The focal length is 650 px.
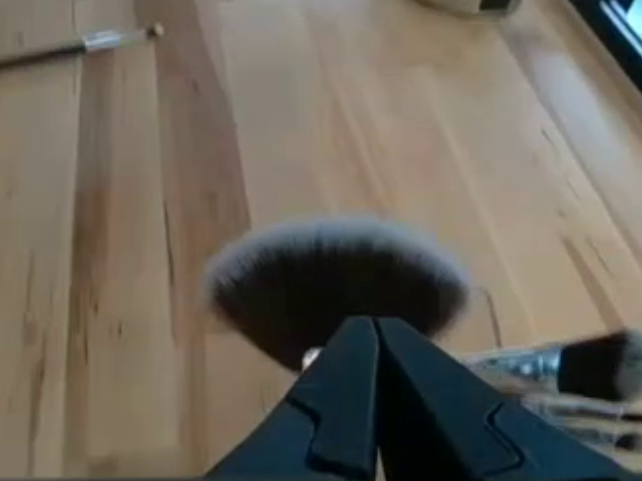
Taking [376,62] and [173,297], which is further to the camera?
[376,62]

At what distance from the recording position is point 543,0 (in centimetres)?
56.4

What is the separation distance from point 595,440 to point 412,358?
116 mm

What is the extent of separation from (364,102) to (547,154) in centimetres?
12.5

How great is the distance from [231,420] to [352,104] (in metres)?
0.230

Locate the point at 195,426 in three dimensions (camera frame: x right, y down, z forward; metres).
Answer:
(-0.051, 0.076, 0.264)

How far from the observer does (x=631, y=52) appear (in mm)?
508

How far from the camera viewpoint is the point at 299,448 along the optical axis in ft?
0.208

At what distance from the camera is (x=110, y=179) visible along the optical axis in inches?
13.31

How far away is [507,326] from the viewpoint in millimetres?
327

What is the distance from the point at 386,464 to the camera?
0.092 m

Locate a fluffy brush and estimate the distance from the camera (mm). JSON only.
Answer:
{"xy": [340, 287], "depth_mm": 172}

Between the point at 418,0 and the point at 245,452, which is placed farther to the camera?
the point at 418,0

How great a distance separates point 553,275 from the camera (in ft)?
1.169

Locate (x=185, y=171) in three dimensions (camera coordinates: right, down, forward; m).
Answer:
(-0.073, -0.037, 0.352)

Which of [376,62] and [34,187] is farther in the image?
[376,62]

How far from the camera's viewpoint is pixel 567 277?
35.7 centimetres

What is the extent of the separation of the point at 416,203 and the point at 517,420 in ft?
1.002
